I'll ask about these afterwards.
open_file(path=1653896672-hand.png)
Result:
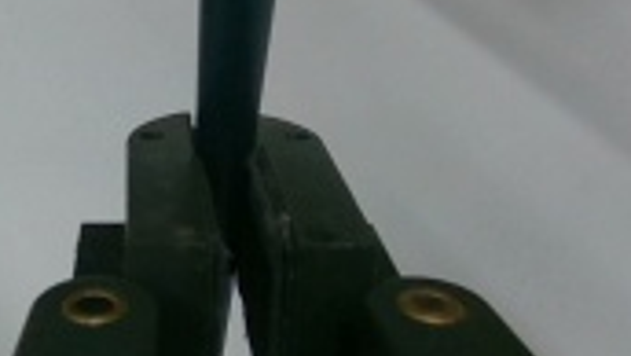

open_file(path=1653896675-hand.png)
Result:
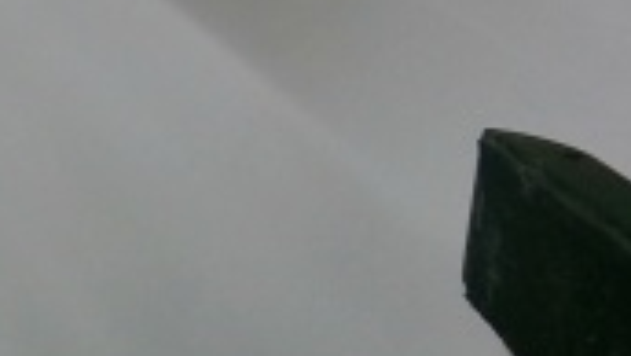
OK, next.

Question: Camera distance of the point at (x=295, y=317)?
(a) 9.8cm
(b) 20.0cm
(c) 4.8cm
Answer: (b)

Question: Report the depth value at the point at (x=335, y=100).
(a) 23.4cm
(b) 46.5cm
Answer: (a)

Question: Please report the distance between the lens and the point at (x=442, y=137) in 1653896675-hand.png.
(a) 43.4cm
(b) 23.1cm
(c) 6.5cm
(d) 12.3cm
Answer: (b)

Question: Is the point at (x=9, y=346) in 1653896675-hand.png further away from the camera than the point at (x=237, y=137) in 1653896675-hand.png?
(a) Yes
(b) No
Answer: (b)

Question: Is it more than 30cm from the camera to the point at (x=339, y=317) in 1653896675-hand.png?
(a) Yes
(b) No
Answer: (b)

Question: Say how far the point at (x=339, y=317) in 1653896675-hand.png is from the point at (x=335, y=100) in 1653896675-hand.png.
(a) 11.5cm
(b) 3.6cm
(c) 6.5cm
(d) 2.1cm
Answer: (c)

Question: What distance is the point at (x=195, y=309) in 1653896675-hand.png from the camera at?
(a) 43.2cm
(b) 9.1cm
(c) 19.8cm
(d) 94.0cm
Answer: (c)

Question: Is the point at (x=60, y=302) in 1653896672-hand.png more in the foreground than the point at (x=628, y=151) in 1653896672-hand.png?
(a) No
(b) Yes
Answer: (b)

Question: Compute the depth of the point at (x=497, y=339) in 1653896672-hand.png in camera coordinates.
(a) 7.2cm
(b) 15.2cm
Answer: (a)

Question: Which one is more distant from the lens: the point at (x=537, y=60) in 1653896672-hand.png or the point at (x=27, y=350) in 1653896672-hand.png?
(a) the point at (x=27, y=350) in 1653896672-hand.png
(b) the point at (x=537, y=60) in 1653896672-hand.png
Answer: (b)

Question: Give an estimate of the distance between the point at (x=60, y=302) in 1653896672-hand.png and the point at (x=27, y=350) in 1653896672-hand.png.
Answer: 0.7cm

